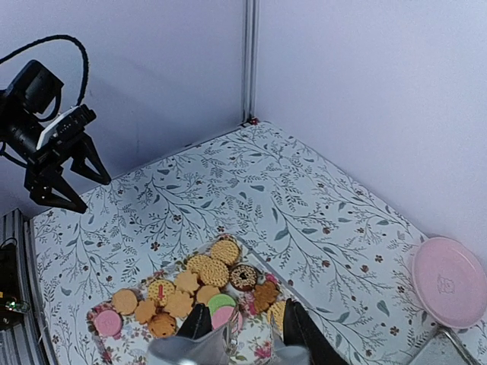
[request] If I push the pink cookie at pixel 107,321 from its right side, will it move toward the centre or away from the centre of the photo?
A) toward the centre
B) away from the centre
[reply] B)
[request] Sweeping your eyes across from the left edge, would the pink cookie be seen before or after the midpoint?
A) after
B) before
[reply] B)
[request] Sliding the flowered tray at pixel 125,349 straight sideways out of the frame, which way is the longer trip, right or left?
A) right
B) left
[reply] A)
